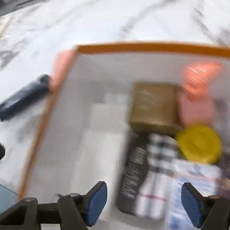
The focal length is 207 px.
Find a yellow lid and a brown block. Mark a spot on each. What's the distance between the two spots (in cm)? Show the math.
Yellow lid: at (199, 144), depth ~ 25.0 cm
Brown block: at (154, 108), depth ~ 25.3 cm
Gap across the image ~ 7.2 cm
Depth gap = 25.3 - 25.0 = 0.3 cm
Total distance = sqrt(gap across the image**2 + depth gap**2) = sqrt(7.2**2 + 0.3**2) = 7.2 cm
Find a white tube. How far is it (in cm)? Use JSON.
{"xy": [196, 174], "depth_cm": 23.6}
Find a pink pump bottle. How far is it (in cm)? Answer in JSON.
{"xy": [196, 96], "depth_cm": 21.6}
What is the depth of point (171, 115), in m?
0.25
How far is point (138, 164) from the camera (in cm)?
25.7
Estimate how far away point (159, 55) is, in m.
0.21
